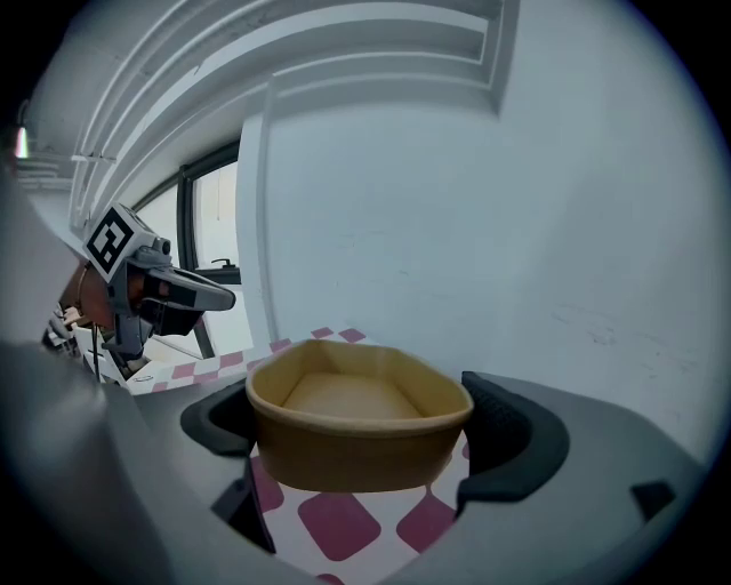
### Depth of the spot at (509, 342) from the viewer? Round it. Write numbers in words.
Fifty-eight centimetres.

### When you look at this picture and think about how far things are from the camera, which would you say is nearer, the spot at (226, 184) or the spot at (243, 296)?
The spot at (243, 296).

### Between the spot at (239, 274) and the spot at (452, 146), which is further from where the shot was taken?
The spot at (239, 274).

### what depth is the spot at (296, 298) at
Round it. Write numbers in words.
Sixty-six centimetres.

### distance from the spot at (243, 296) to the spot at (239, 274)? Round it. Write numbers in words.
Forty-two centimetres.

